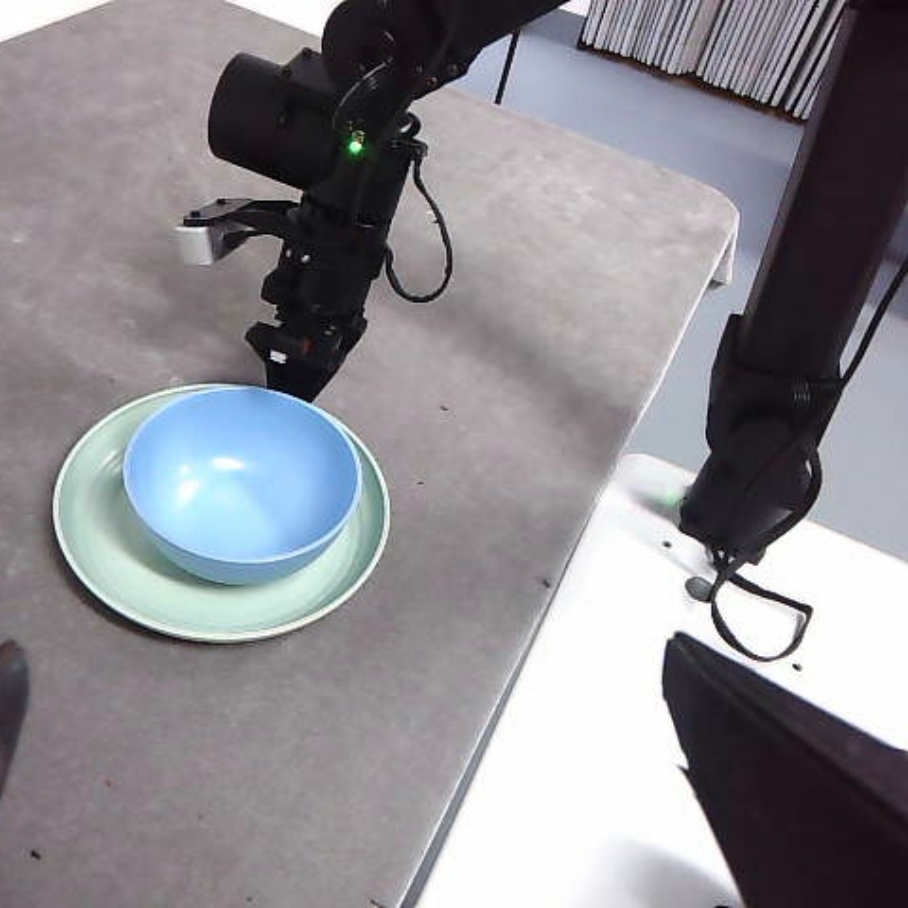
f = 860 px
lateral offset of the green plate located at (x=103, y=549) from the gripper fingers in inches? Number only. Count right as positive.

-5.7

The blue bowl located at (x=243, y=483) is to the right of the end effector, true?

no

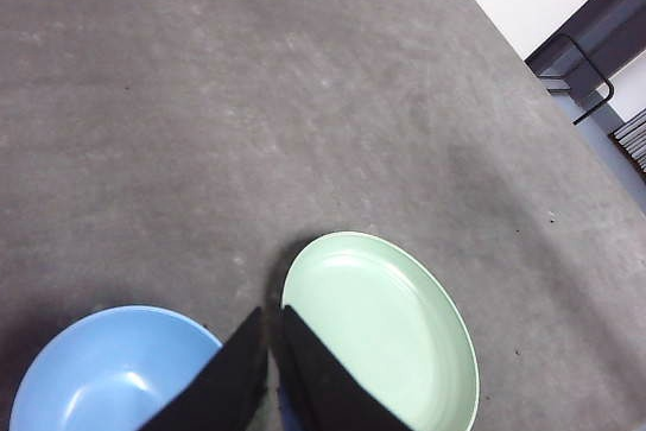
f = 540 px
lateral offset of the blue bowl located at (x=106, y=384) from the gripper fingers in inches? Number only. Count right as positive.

-4.3

